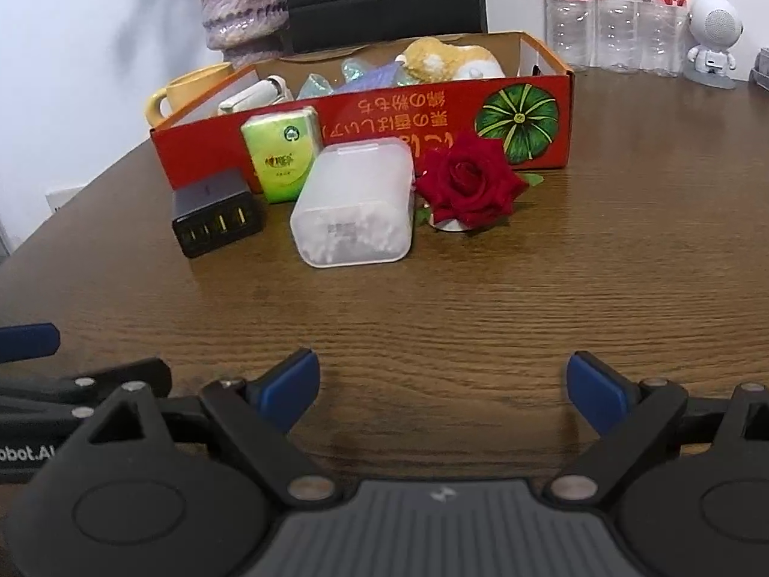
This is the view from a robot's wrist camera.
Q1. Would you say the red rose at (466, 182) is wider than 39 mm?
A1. yes

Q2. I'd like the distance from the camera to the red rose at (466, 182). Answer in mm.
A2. 241 mm

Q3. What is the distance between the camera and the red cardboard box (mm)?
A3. 299 mm

